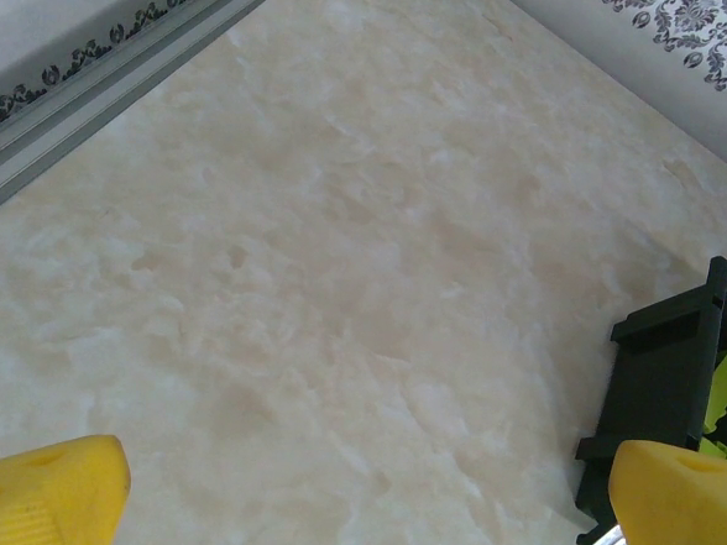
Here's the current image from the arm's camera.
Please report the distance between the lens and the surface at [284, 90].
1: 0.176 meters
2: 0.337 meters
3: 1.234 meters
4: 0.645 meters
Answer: 2
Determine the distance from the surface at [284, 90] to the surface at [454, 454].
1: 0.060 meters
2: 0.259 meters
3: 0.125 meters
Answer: 2
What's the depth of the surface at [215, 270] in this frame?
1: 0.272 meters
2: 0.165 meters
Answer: 1
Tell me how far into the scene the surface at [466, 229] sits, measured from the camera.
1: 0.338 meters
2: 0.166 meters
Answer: 1
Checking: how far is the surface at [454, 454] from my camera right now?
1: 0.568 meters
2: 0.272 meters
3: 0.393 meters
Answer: 2
